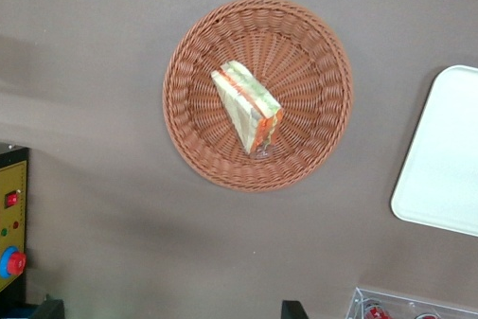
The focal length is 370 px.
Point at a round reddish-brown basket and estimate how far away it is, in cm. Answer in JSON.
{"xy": [192, 137], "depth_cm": 62.2}
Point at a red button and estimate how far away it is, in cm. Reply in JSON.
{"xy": [11, 200], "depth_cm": 63.9}
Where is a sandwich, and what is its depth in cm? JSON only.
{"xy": [247, 106], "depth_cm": 51.6}
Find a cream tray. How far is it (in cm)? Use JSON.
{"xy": [455, 160], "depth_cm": 61.1}
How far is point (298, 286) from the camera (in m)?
0.696
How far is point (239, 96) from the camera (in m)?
0.533
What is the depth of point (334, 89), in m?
0.571
